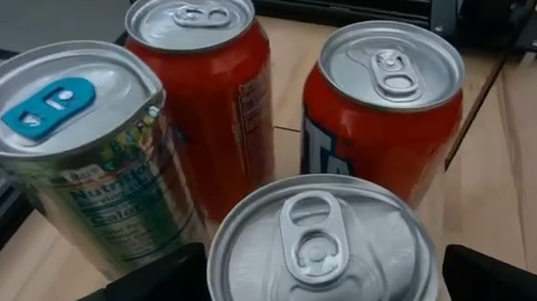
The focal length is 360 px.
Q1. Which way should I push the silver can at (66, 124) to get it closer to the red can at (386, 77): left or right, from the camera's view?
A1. Right

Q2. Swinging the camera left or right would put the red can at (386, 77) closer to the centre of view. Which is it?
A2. Right

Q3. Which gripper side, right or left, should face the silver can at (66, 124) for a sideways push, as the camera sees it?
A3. Left

